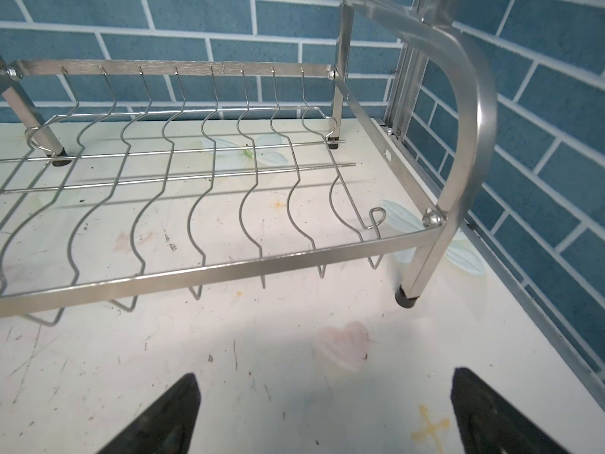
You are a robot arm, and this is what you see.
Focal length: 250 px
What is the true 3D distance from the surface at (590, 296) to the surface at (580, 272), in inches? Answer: 0.8 in
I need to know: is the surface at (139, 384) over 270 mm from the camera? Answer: no
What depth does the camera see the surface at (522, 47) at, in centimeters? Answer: 25.8 cm
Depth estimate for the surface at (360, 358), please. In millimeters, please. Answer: 169 mm
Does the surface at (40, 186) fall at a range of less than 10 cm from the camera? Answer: no
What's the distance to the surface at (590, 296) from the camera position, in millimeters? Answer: 211 mm
